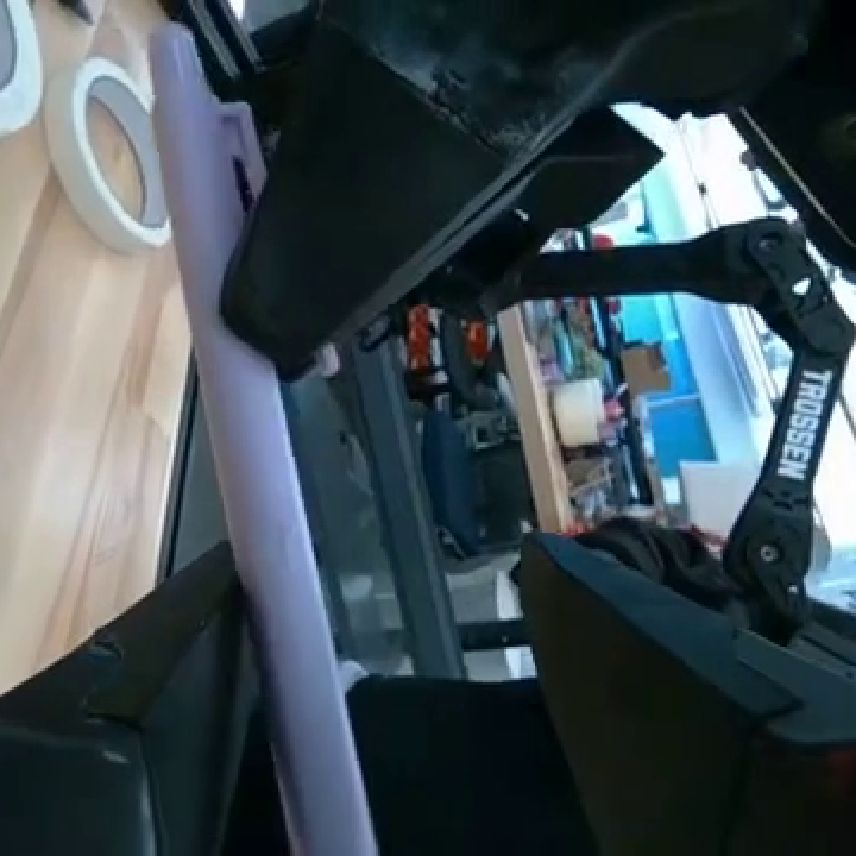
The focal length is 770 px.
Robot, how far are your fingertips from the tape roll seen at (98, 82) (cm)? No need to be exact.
39
